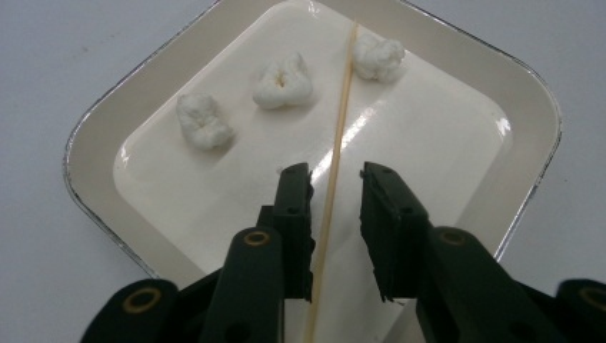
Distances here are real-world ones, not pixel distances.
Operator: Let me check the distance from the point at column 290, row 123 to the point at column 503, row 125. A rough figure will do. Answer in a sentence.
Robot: The distance separating the point at column 290, row 123 and the point at column 503, row 125 is roughly 9 cm.
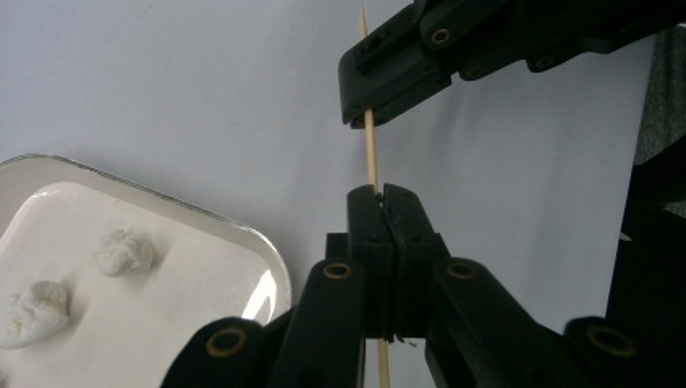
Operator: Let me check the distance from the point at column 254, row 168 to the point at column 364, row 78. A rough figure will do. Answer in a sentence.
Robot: The distance separating the point at column 254, row 168 and the point at column 364, row 78 is roughly 7 cm.
